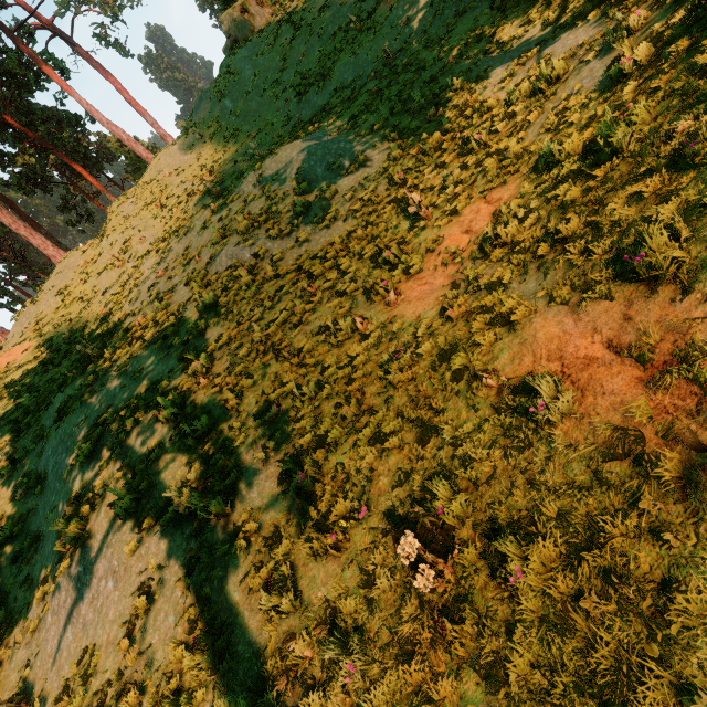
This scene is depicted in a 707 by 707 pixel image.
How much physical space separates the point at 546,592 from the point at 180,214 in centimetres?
2142

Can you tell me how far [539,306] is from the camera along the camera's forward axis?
4.56 meters

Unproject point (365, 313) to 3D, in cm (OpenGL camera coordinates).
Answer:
(24, 84, -733)

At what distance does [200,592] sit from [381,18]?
22428 mm

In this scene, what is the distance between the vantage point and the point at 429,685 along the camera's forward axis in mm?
3064

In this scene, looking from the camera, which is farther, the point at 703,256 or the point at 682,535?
the point at 703,256

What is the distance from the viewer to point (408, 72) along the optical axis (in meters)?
13.5

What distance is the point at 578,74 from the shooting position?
7324 mm

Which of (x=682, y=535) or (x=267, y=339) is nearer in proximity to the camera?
(x=682, y=535)

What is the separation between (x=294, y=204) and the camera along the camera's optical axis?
11570 mm

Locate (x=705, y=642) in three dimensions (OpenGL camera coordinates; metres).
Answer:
(2.08, -1.71, -2.09)

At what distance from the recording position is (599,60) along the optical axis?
6.96 metres

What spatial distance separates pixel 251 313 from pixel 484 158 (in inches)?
266

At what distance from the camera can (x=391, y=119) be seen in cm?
1216

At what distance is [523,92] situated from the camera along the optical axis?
27.6ft

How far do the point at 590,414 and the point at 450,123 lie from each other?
31.8 ft

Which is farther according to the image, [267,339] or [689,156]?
[267,339]

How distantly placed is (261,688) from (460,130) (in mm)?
12033

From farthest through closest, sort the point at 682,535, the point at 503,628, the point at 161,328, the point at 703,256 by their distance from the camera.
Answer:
the point at 161,328
the point at 703,256
the point at 503,628
the point at 682,535

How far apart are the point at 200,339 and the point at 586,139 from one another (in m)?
9.24

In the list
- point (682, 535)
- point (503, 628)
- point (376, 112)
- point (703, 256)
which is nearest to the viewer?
point (682, 535)

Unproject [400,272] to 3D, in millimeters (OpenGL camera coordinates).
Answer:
(1004, 1736, -7559)

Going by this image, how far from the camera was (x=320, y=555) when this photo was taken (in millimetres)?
4406
